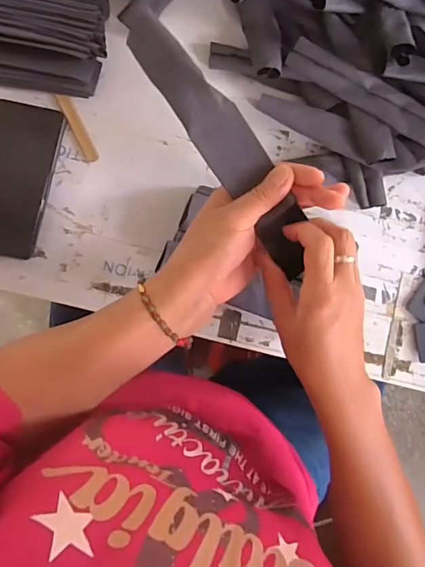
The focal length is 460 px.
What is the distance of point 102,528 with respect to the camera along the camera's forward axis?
0.26 meters

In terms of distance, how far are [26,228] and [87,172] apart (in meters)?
0.09

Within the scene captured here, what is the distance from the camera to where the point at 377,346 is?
53.8 cm

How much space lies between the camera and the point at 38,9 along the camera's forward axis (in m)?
0.46

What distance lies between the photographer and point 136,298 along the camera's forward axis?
0.36 m

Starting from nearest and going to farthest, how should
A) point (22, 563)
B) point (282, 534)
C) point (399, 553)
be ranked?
point (22, 563) < point (282, 534) < point (399, 553)

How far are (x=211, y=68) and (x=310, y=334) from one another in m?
0.34

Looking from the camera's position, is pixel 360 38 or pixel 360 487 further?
pixel 360 38

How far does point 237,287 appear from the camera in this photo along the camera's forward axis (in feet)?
1.25

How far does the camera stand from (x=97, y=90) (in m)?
0.51

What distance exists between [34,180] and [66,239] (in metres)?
0.07

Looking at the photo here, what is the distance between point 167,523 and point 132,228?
0.31m

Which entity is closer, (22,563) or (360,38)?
(22,563)

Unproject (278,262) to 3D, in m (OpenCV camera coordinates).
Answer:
(0.056, -0.019, 0.383)

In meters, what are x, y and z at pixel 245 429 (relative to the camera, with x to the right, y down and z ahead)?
(0.032, 0.138, 0.454)

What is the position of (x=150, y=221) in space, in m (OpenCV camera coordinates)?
(-0.067, -0.069, 0.503)

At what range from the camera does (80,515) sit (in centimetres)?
26.1

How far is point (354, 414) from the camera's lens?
372 mm

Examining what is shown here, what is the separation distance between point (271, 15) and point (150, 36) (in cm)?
22.8

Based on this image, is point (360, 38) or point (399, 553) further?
point (360, 38)

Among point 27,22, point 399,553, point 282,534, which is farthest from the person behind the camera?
point 27,22

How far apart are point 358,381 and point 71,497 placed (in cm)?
22.2

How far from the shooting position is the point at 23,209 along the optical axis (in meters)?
0.49
